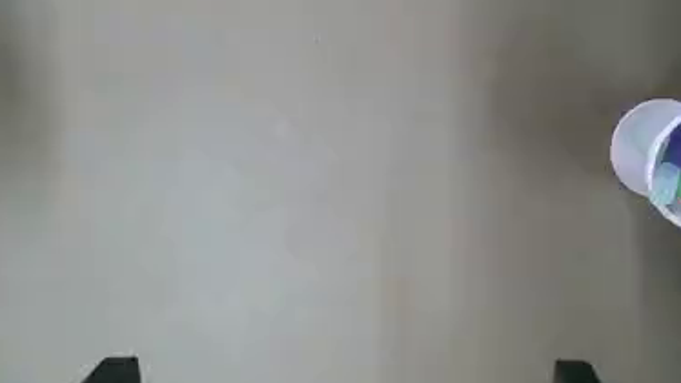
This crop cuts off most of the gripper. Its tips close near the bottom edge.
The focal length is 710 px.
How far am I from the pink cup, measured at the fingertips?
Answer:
40.7cm
